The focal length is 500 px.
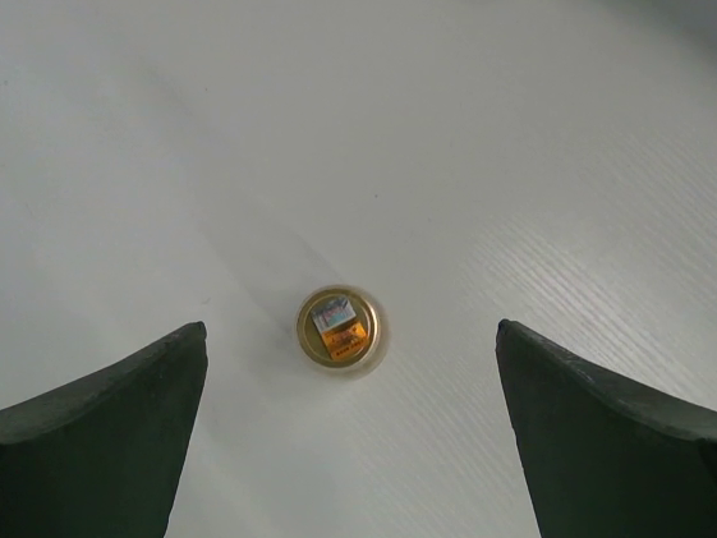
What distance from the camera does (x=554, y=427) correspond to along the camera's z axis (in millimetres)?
106

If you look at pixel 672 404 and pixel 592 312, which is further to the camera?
pixel 592 312

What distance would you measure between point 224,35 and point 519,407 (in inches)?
13.49

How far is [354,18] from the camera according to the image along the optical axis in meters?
0.362

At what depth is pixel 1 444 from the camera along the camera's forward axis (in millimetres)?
65

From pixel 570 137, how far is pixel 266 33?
0.746ft

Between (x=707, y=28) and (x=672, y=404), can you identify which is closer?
(x=672, y=404)

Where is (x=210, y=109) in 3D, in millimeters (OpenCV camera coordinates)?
(-105, -113, 352)

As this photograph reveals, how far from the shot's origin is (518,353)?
0.421 ft

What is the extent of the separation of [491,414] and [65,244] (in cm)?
30.1

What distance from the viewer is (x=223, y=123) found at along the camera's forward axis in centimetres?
34.9

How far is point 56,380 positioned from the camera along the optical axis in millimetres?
317

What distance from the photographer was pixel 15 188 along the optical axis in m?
0.345

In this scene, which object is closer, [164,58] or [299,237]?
[299,237]

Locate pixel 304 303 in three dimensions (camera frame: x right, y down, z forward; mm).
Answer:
(-24, 16, 227)

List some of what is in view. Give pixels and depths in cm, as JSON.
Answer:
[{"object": "bottle", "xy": [343, 330], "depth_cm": 22.3}]

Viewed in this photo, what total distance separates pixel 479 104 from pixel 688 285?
0.180 m

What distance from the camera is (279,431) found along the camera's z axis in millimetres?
306
